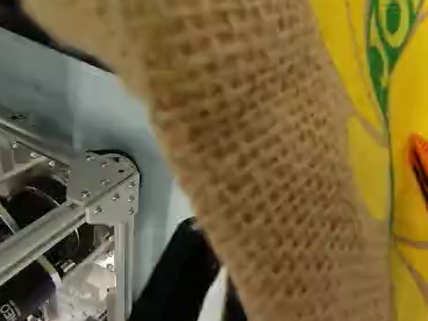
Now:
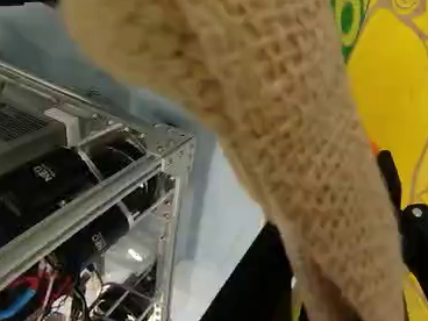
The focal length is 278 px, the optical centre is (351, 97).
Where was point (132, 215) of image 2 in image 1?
[59, 272]
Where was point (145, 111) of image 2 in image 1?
[92, 135]
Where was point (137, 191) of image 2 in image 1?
[66, 241]
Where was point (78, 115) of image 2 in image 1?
out of view
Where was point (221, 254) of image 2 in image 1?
hidden
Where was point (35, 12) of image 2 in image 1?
out of view
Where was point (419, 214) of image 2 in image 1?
on the gripper
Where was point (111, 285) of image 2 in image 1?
out of view
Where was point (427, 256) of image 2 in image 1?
on the gripper
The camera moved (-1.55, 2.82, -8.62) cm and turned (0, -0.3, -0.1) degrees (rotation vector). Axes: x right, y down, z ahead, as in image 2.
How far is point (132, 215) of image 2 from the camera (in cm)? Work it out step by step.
Same point in image 1: (59, 272)
Lens distortion: too large to triangulate
Depth ≈ 37.2 cm
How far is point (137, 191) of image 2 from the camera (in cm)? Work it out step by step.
Same point in image 1: (66, 241)
Lens distortion: too large to triangulate
Depth ≈ 38.3 cm
